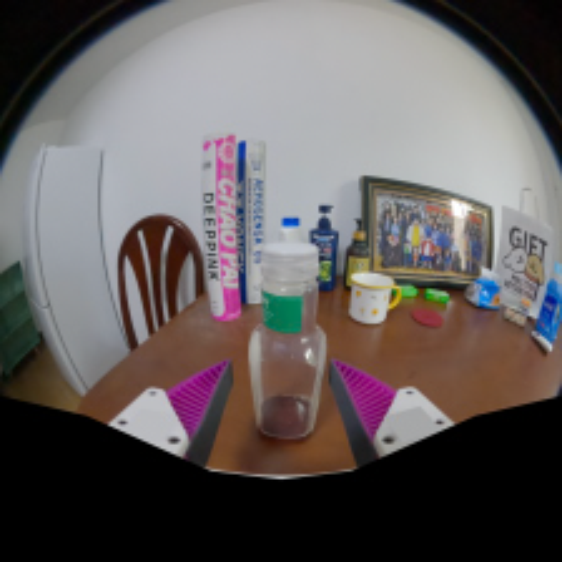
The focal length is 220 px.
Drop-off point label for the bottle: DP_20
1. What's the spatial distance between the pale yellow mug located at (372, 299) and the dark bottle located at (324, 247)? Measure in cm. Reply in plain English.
The 3D distance between the pale yellow mug located at (372, 299) and the dark bottle located at (324, 247) comes to 21.0 centimeters.
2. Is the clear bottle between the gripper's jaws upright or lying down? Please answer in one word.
Upright
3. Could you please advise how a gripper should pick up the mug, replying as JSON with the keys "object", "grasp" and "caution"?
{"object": "mug", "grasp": "hold it by the handle or gently around the body", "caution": "keep it level in case there is liquid inside"}
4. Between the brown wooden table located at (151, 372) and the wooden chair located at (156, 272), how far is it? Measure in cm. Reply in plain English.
A string stretched from the wooden chair located at (156, 272) to the brown wooden table located at (151, 372) would measure 52.3 centimeters.
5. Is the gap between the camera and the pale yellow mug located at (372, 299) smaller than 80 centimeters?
Yes
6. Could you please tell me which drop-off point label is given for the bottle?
The drop-off point label given for the bottle is DP_20.
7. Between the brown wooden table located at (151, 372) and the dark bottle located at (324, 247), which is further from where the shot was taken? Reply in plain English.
Of the dark bottle located at (324, 247) and the brown wooden table located at (151, 372), the more distant from the viewpoint is the dark bottle.
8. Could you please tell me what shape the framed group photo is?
The framed group photo is rectangular.
